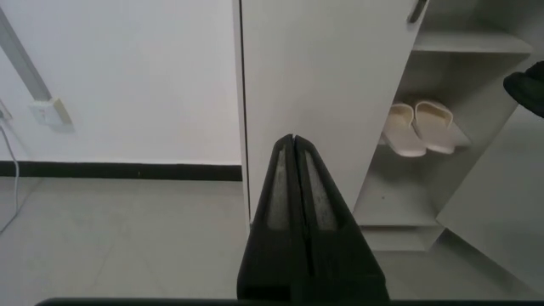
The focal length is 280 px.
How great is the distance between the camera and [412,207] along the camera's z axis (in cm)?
62.8

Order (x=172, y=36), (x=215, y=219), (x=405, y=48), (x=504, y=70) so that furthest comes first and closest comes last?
(x=215, y=219) > (x=172, y=36) > (x=504, y=70) > (x=405, y=48)

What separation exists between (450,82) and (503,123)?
173mm

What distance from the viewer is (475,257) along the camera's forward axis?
2.205 ft

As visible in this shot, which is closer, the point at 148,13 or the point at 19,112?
the point at 148,13

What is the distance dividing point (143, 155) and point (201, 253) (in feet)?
1.031

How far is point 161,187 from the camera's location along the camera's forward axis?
2.598 feet

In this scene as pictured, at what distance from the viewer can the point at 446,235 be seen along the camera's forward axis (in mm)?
710

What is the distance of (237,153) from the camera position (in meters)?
0.760

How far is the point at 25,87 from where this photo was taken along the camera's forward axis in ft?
2.095

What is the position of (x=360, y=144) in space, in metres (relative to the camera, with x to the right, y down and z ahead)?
(0.144, -0.018, 0.440)

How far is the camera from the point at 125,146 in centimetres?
74.7

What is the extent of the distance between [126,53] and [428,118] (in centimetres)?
62.7

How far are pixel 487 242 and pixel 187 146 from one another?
69.5cm

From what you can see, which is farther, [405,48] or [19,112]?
[19,112]

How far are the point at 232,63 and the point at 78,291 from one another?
580 millimetres

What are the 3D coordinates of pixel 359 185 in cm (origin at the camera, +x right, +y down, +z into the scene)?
(16.4, 5.4, 50.6)

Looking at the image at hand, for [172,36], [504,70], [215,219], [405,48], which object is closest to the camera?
[405,48]

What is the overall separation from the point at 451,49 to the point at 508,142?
0.177m

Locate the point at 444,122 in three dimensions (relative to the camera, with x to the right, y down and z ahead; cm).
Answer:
(34.0, -6.3, 53.9)

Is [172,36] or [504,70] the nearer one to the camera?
[504,70]

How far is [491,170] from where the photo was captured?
470 mm

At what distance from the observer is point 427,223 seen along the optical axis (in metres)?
0.596
